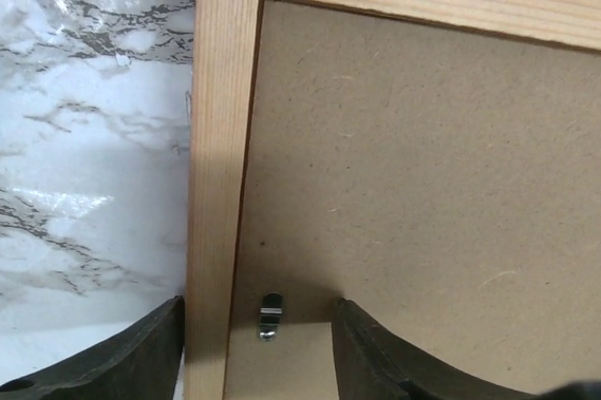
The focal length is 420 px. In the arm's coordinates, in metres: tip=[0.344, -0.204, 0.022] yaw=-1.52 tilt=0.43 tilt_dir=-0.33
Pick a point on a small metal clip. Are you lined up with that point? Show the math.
Small metal clip: at (270, 308)
Spot straight below the gripper: (261, 308)
Offset right in the image ≈ 0.004 m
Offset up in the image ≈ -0.001 m
Image right, in the arm's axes = (cos(yaw), sin(yaw)) = (cos(-1.52), sin(-1.52)) = (0.051, -0.999)
Image up, in the arm's axes = (-sin(yaw), cos(yaw)) = (0.999, 0.051)
Move = offset right * image right + offset up * image up = 0.004 * (0.051, -0.999) + (-0.001) * (0.999, 0.051) = (-0.001, -0.004) m
Target = tip + move = (0.344, -0.204) + (-0.001, -0.004) = (0.343, -0.208) m
Length of the move = sqrt((-0.001)^2 + (-0.004)^2) = 0.004 m
Lined up (within 0.02 m)? 0.004 < 0.02, so yes
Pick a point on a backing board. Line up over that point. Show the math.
Backing board: at (430, 184)
Spot straight below the gripper: (261, 308)
Offset right in the image ≈ 0.057 m
Offset up in the image ≈ 0.043 m
Image right, in the arm's axes = (cos(yaw), sin(yaw)) = (cos(-1.52), sin(-1.52)) = (0.051, -0.999)
Image up, in the arm's axes = (-sin(yaw), cos(yaw)) = (0.999, 0.051)
Move = offset right * image right + offset up * image up = 0.057 * (0.051, -0.999) + 0.043 * (0.999, 0.051) = (0.046, -0.055) m
Target = tip + move = (0.344, -0.204) + (0.046, -0.055) = (0.390, -0.259) m
Length of the move = sqrt(0.046^2 + (-0.055)^2) = 0.072 m
Lined up before moving (within 0.02 m)? 0.072 >= 0.02, so no
